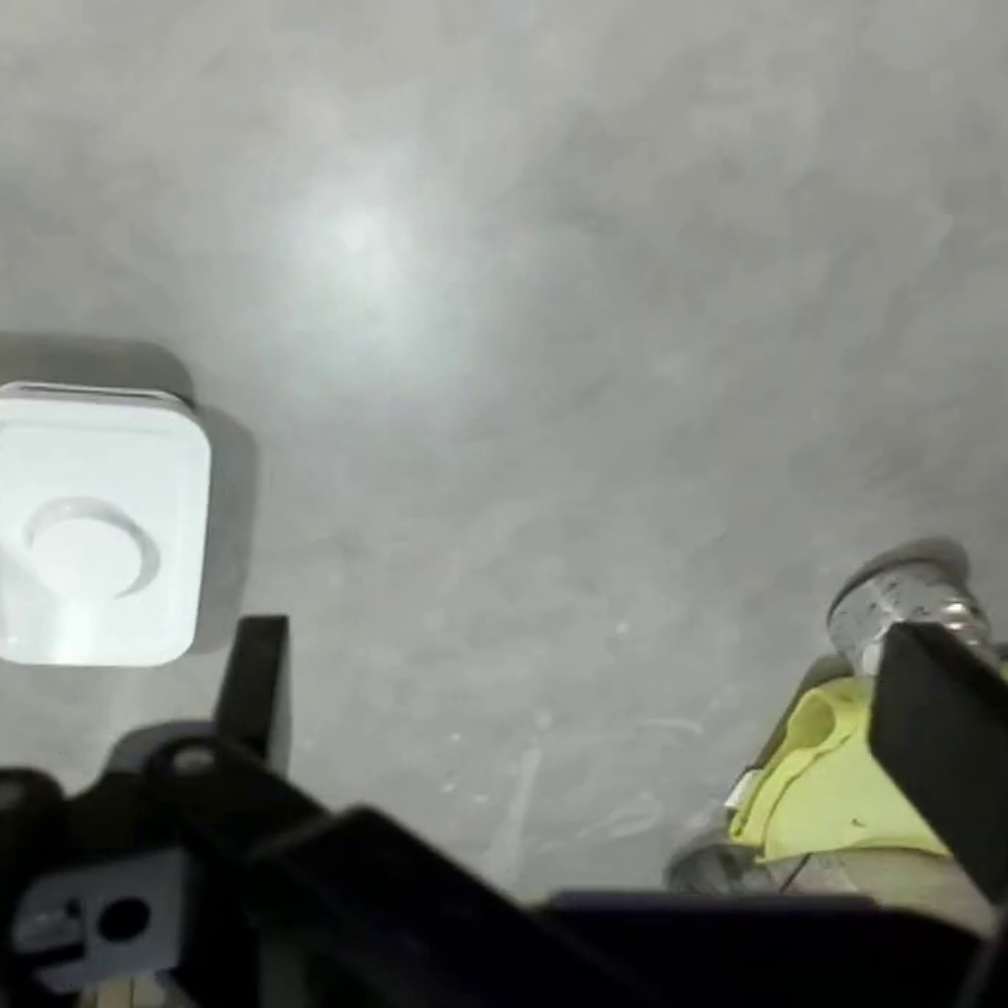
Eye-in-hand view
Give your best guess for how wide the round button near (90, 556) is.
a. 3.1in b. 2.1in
b
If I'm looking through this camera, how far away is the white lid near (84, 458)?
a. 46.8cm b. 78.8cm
a
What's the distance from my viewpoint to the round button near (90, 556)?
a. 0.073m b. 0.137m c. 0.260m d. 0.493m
d
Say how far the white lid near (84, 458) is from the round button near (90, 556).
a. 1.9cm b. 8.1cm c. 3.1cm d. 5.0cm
d
